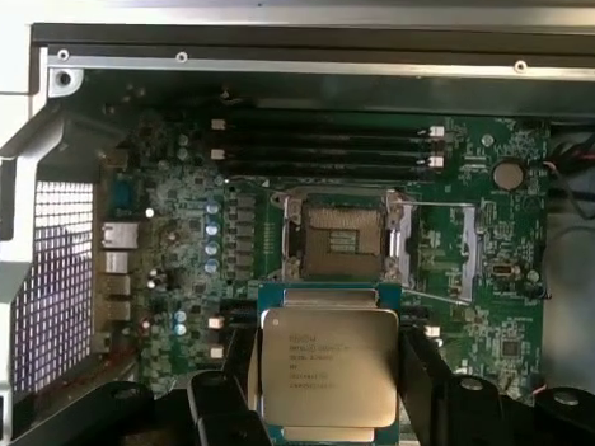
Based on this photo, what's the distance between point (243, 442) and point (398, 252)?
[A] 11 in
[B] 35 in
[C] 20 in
A

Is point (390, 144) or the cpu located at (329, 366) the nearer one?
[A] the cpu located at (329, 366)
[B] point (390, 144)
A

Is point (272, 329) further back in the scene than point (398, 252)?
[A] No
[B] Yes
A

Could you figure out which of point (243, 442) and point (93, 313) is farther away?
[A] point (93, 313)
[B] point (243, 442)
A

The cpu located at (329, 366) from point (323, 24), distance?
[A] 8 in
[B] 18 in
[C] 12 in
C

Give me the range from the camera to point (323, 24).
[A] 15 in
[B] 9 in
A

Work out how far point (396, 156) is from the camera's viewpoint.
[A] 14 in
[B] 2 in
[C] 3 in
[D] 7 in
A

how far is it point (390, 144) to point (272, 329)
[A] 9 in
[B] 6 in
A

